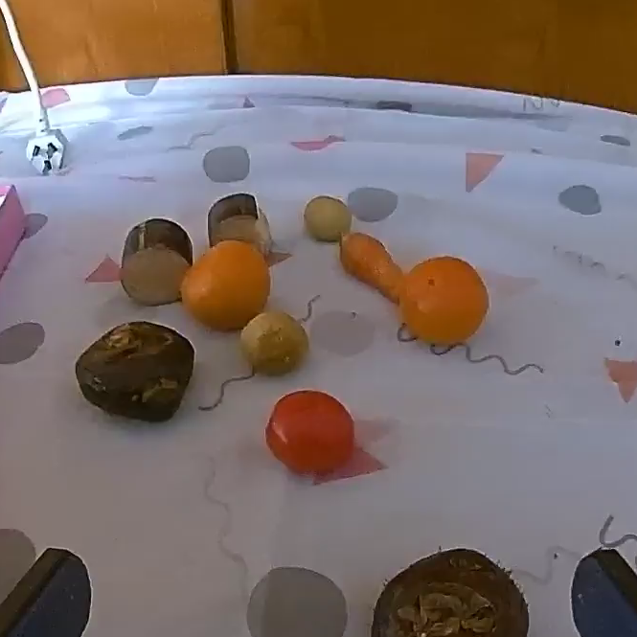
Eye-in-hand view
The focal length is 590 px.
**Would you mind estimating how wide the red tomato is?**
3 centimetres

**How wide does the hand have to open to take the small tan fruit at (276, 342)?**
3 centimetres

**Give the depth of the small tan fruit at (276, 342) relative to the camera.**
23 centimetres

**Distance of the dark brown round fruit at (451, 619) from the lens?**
14 centimetres

